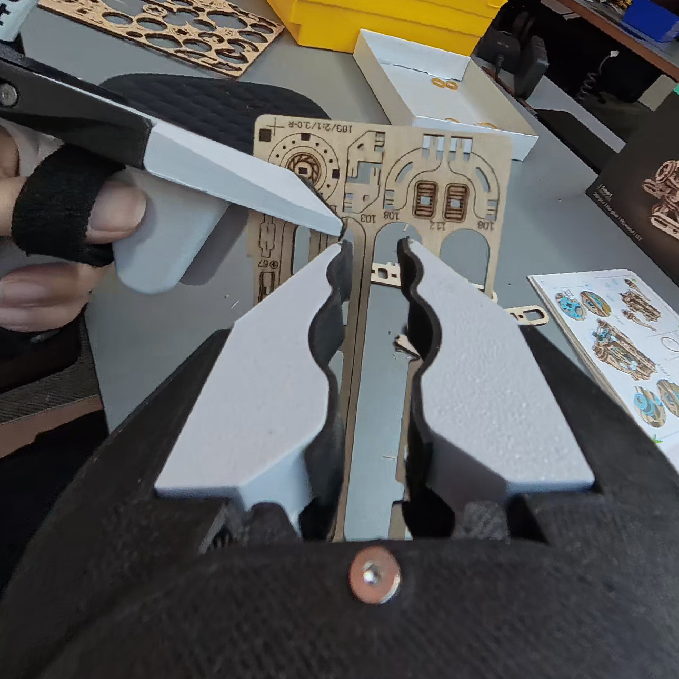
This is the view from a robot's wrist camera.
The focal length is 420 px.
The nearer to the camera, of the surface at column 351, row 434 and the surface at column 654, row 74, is the surface at column 351, row 434.
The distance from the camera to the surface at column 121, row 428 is 8.0 centimeters.
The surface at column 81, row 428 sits 38.1 centimeters from the camera.
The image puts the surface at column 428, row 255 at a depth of 11.8 centimeters.
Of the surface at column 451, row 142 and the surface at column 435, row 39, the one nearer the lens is the surface at column 451, row 142.
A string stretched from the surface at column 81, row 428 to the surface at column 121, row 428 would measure 34.8 centimeters.
